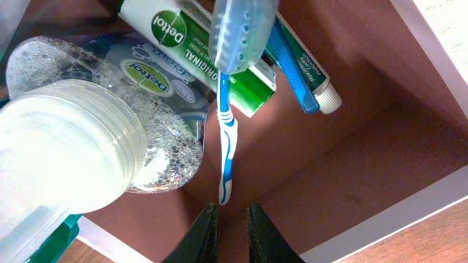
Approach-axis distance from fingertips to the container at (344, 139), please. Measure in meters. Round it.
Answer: 0.10 m
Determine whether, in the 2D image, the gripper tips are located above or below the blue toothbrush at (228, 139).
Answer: below
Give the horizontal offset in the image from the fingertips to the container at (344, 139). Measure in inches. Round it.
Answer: 4 in to the right
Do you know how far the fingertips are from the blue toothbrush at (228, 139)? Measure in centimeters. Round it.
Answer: 6 cm
